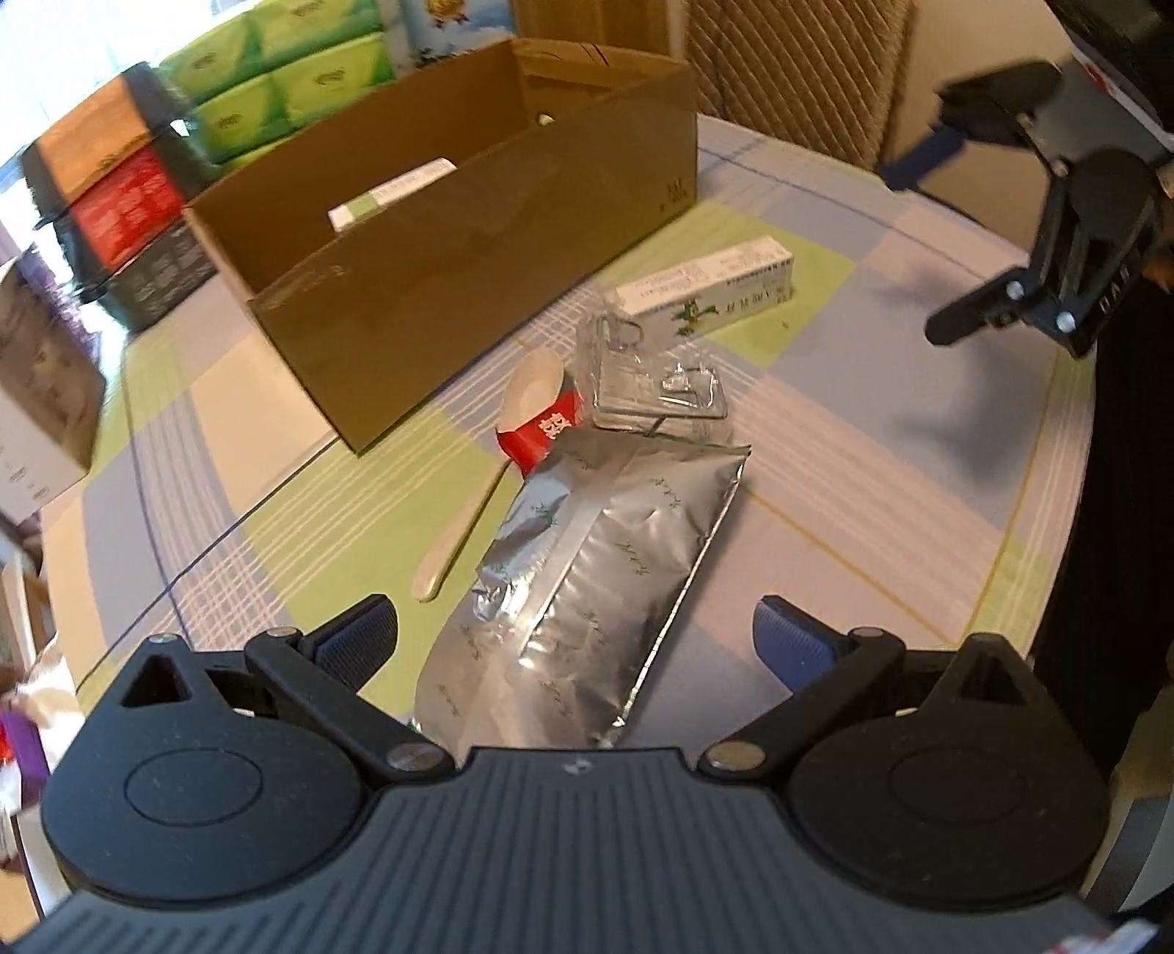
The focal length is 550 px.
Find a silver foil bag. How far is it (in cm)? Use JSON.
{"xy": [544, 654], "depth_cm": 19.4}
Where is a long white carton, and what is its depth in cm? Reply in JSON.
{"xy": [690, 299], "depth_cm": 30.7}
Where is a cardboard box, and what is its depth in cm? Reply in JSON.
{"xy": [381, 310], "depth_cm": 26.4}
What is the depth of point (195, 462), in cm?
33.1
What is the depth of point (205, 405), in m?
0.362
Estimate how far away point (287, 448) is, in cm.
32.7
